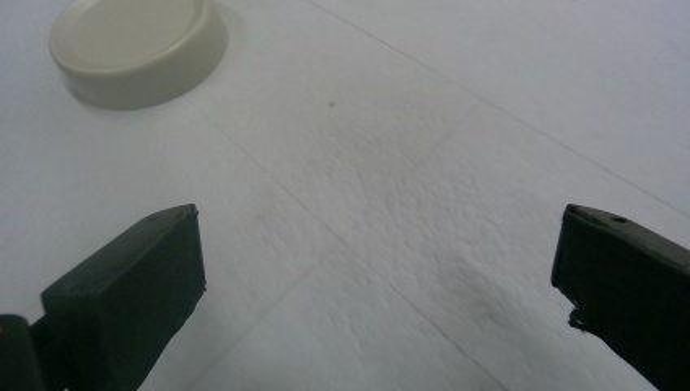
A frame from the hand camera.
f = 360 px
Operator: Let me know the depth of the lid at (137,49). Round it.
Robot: 17 cm
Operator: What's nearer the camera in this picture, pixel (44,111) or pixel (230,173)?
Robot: pixel (230,173)
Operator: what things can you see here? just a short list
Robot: a round off-white lid-like object, two dark gripper fingers, a white creased surface
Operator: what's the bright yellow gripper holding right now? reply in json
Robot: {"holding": null, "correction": "the gripper isn't bright yellow, its fingers are dark, and it isn't holding anything"}
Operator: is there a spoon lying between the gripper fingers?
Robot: no, there's no spoon between the fingers.
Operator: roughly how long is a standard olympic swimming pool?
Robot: 50 metres
